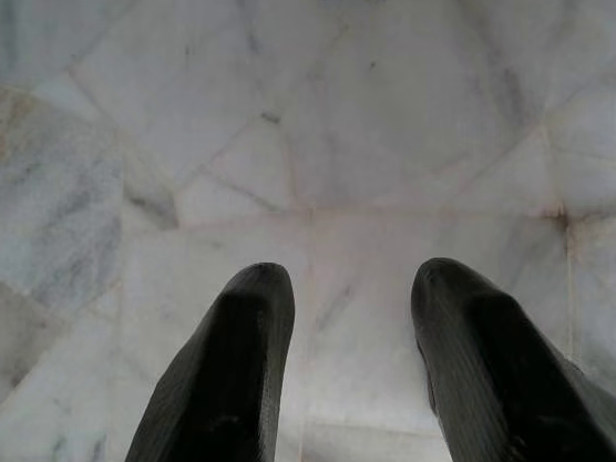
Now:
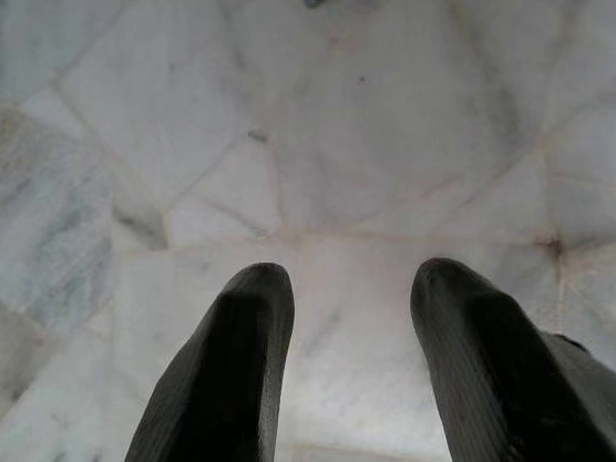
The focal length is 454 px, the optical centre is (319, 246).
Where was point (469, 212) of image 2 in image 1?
[478, 187]
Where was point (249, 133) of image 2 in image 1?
[262, 115]
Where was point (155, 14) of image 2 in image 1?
[170, 5]
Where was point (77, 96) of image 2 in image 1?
[90, 82]
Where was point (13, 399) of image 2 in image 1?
[13, 385]
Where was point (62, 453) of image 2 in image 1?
[63, 439]
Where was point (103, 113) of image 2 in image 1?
[116, 98]
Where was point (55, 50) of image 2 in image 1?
[70, 38]
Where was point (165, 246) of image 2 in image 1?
[176, 225]
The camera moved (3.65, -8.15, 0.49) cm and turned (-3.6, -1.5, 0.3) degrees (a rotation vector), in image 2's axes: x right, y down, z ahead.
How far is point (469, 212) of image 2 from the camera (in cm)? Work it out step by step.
In image 1: (478, 187)
Lens distortion: small
With the camera's turn undone = (478, 187) rotated by (3.6, 1.5, -0.3) degrees = (493, 156)
Parallax in y = 156 − 212 = -56 px
Pixels from centre = 156 − 246 = -90 px
Depth = (focal length × move down − pixels from centre × move ahead) / parallax = (454 × (-8.15) − (-90) × 0.49) / (-56) = (-3700.1 − (-44.1)) / (-56) = -3656 / (-56) = 65.3 cm
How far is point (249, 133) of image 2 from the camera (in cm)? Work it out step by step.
In image 1: (262, 115)
Lens distortion: small
With the camera's turn undone = (262, 115) rotated by (3.6, 1.5, -0.3) degrees = (272, 84)
Parallax in y = 84 − 133 = -49 px
Pixels from centre = 84 − 246 = -162 px
Depth = (focal length × move down − pixels from centre × move ahead) / parallax = (454 × (-8.15) − (-162) × 0.49) / (-49) = (-3700.1 − (-79.38)) / (-49) = -3620.72 / (-49) = 73.9 cm
